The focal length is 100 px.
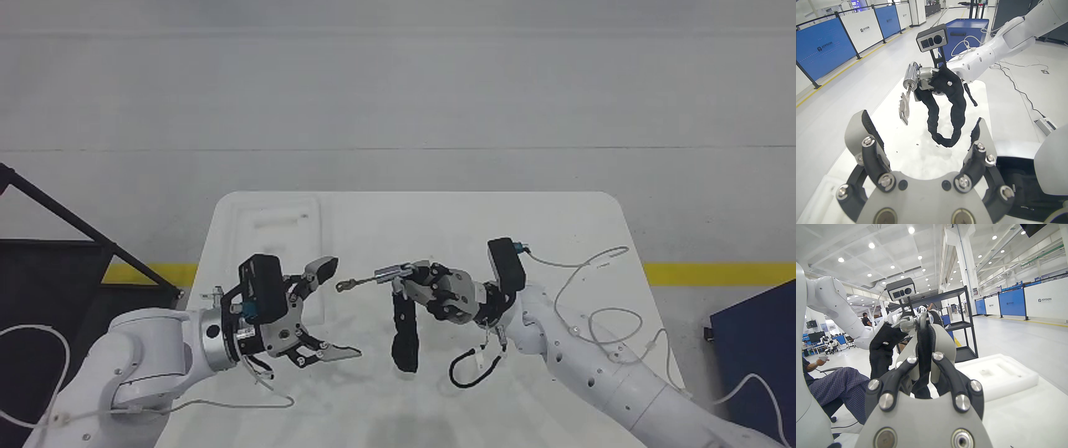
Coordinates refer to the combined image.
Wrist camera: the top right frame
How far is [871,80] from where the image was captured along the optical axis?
6.793 ft

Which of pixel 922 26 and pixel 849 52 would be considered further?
pixel 922 26

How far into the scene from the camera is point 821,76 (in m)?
2.17

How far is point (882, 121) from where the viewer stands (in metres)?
0.52

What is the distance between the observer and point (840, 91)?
191.5cm

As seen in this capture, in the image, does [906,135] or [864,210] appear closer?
[864,210]

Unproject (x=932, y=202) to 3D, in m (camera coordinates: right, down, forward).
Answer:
(0.004, 0.047, 0.051)

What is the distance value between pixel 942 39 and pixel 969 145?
14.22 inches

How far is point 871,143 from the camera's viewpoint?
0.252 ft

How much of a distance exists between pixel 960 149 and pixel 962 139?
0.05m

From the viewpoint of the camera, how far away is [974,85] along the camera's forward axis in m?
0.64

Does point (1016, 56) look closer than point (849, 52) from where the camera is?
Yes

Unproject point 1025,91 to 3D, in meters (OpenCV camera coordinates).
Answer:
(1.486, -0.337, 1.426)

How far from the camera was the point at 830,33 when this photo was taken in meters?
2.13

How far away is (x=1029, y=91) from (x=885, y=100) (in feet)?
6.43

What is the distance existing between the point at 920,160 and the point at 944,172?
0.306 feet

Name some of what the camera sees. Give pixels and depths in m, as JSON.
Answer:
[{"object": "silver cylinder", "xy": [910, 77], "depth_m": 0.127}, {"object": "black fabric sleeve", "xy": [953, 119], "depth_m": 0.191}, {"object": "silver key", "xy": [904, 106], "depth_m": 0.107}]

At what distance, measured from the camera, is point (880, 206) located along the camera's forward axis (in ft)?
0.16
